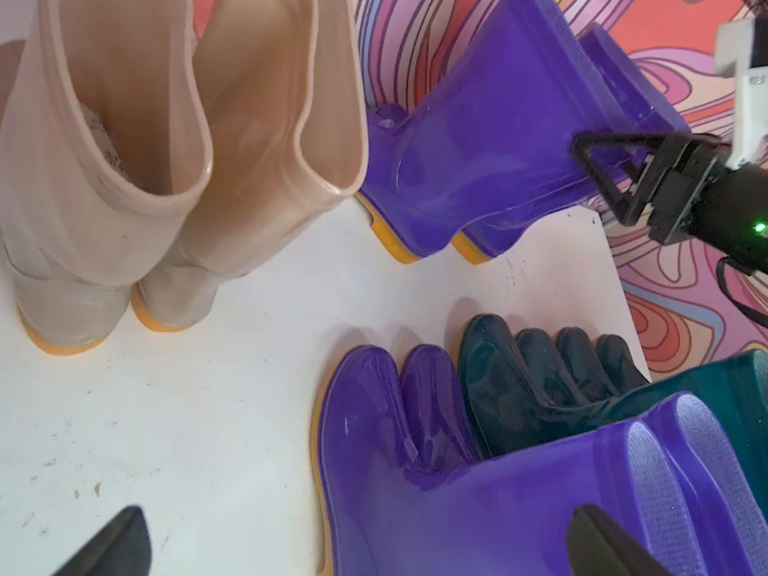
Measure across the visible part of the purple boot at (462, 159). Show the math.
Actual size ≈ 26.4 cm
Opposite edges: (380, 238), (581, 49)
Size in the image = √((581 - 380)² + (238 - 49)²) = 276 px
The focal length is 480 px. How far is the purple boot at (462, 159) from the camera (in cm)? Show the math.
Depth = focal length · actual size / size in the image = 480 · 26.4 / 276 = 45.9 cm
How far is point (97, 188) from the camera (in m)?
0.149
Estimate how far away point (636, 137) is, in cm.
35.6
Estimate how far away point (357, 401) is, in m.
0.420
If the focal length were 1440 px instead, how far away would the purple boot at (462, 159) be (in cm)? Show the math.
Depth = focal length · actual size / size in the image = 1440 · 26.4 / 276 = 137.7 cm
